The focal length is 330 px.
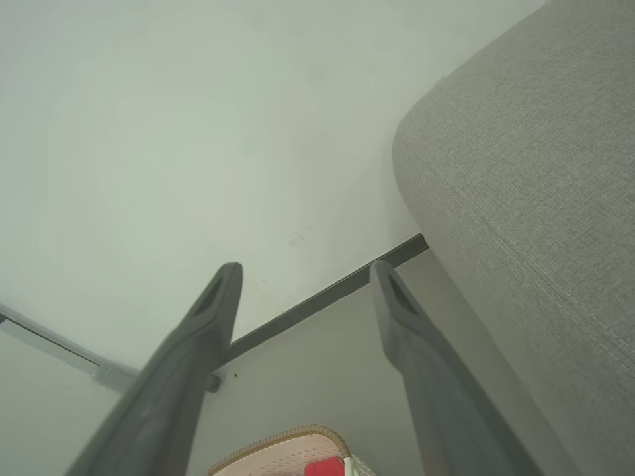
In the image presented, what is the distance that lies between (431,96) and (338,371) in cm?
53.2

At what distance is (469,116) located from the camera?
0.35 metres

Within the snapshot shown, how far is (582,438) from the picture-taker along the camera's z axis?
0.682 feet

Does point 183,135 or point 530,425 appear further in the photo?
point 183,135

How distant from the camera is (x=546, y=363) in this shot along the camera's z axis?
0.22 meters

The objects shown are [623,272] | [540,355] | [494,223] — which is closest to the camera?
[623,272]

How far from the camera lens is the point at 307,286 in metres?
0.77

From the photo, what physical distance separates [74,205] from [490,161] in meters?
0.69

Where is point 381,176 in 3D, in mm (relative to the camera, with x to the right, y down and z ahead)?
(125, -118, 633)

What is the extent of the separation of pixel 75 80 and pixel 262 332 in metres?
0.64

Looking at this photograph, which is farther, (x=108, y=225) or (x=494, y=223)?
(x=108, y=225)

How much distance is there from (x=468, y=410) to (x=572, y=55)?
374 millimetres

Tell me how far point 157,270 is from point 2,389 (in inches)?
16.56

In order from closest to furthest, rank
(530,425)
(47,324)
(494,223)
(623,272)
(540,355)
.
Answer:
(623,272)
(540,355)
(494,223)
(530,425)
(47,324)

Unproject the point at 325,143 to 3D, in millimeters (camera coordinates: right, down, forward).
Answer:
(15, -167, 588)

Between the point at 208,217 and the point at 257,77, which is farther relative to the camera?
the point at 208,217

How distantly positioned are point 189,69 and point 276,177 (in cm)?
21.5

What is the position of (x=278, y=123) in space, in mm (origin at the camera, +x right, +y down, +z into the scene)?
(-65, -194, 562)

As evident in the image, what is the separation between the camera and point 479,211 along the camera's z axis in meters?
0.29

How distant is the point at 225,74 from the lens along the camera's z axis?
0.52 metres

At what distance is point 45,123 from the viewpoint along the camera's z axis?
20.77 inches

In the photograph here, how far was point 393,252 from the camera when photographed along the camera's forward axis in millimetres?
737

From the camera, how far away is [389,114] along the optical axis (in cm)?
56.8
